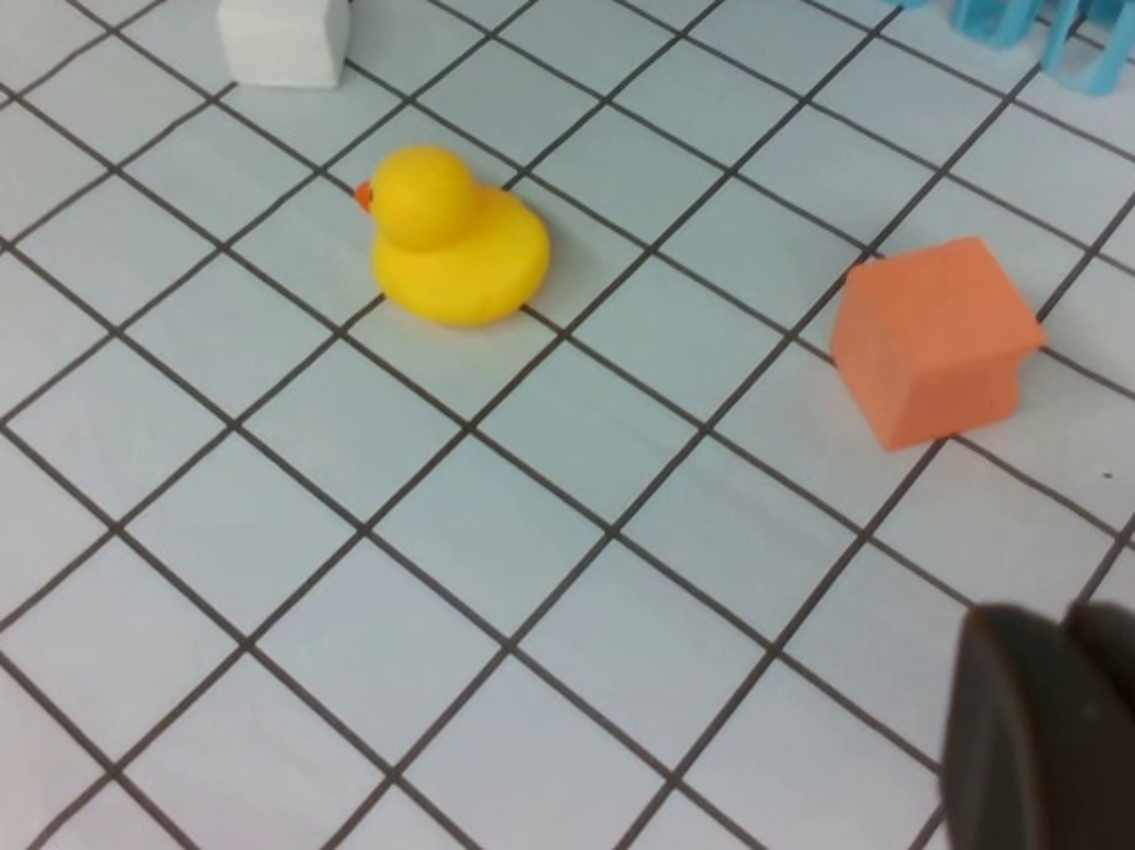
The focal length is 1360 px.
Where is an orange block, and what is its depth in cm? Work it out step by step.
Pixel: (935, 330)
Endpoints: (838, 367), (1035, 316)
Size in pixels = sqrt((1035 - 838)**2 + (367 - 316)**2) = 203 px
True size ~ 5.1 cm
Depth = focal length * true size / size in pixels = 1360 * 5.1 / 203 = 34.2 cm
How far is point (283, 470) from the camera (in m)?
0.353
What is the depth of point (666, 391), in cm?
36.8
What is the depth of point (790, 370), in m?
0.371
